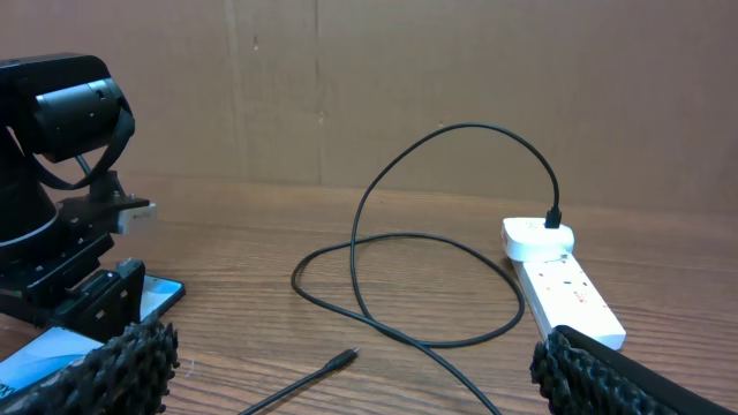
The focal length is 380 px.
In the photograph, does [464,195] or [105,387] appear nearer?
[105,387]

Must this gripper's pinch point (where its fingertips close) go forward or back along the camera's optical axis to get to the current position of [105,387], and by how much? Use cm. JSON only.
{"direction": "back", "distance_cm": 2.6}

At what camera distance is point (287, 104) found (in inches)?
23.69

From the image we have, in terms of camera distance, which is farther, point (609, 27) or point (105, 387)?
point (609, 27)

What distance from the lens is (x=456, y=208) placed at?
57.0 cm

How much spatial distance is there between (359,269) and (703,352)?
1.055 ft

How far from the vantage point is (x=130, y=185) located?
2.115 ft

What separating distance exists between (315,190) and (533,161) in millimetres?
349

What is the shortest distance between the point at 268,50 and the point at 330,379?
484mm

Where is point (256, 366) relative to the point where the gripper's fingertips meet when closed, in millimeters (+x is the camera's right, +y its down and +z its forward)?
(-89, 97, 211)

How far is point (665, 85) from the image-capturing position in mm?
506

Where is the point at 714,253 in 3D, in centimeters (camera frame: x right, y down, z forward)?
(43.1, 5.8, 45.9)

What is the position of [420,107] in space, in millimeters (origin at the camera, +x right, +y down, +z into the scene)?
(83, -150, 571)

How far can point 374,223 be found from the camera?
20.77 inches

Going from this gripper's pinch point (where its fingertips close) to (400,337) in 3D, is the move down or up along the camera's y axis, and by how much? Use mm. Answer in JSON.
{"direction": "down", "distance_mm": 79}

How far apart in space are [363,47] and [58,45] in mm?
518

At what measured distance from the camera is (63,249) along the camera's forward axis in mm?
273

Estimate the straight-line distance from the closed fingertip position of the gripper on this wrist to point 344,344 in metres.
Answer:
0.249

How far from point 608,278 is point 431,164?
0.954 feet

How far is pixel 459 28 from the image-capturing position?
520 mm

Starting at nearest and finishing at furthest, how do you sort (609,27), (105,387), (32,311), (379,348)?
(105,387)
(32,311)
(379,348)
(609,27)

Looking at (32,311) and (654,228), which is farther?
(654,228)

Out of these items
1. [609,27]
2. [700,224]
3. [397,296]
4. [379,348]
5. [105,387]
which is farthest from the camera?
[700,224]

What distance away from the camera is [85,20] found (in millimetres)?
598

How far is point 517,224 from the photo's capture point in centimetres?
41.2

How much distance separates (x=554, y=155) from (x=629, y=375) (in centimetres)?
56.2

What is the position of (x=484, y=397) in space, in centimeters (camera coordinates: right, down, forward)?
(8.4, 13.5, 26.2)
